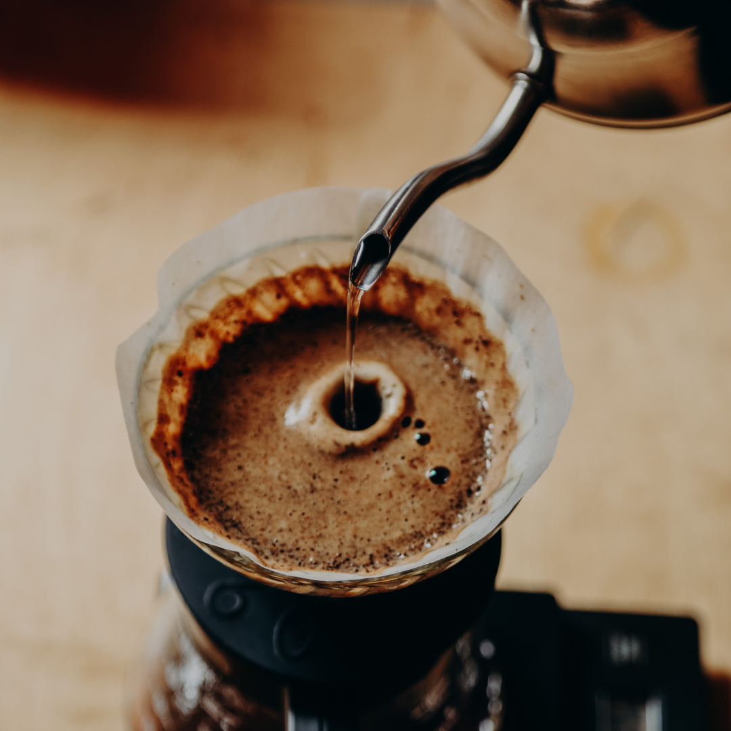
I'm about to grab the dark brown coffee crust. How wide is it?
Close to 10.4 cm.
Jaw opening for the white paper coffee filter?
11.2 cm, roughly.
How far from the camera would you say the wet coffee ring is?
I'd estimate 33.1 cm.
